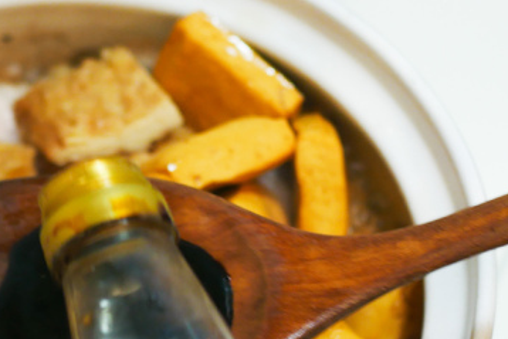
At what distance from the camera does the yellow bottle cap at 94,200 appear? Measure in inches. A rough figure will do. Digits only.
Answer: 13
